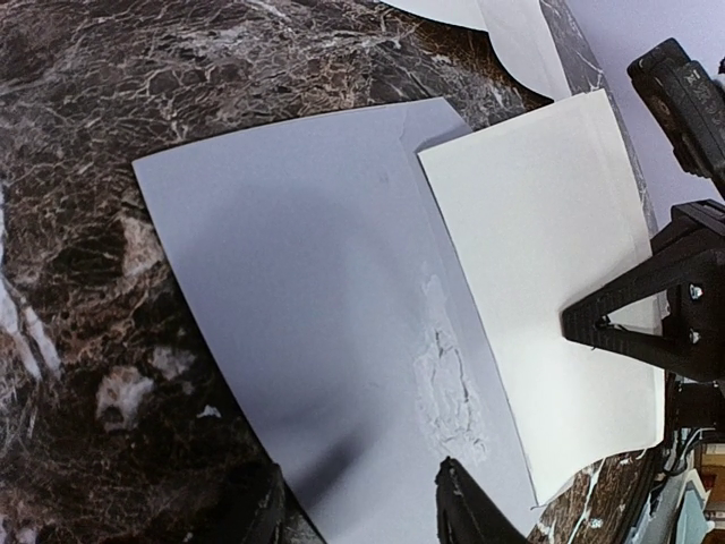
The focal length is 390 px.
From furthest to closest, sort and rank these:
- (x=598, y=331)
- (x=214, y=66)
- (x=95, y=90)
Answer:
(x=598, y=331)
(x=214, y=66)
(x=95, y=90)

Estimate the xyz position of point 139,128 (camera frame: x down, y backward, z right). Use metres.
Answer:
(-0.038, -0.088, -0.057)

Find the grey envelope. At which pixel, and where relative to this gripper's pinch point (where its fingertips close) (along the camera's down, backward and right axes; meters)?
[307, 285], offset (-0.051, -0.018, -0.015)

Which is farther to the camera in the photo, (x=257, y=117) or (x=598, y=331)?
(x=598, y=331)

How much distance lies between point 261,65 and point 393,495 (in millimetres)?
149

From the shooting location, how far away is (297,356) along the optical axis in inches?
4.15

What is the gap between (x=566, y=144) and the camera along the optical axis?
0.131 m

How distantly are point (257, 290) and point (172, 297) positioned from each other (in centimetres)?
2.3

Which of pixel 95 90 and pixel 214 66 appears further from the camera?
pixel 214 66

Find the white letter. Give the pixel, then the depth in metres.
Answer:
[532, 238], 0.149 metres

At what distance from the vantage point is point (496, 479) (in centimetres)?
14.9

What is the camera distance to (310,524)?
98mm

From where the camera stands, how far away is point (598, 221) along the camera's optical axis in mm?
137

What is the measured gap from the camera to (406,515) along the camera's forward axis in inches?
4.64

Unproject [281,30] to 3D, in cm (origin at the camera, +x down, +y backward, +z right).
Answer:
(-8.7, -11.8, -2.5)

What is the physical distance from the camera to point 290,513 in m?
0.095

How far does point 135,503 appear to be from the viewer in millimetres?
73

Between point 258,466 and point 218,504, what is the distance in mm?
16

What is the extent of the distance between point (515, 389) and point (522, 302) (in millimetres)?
41
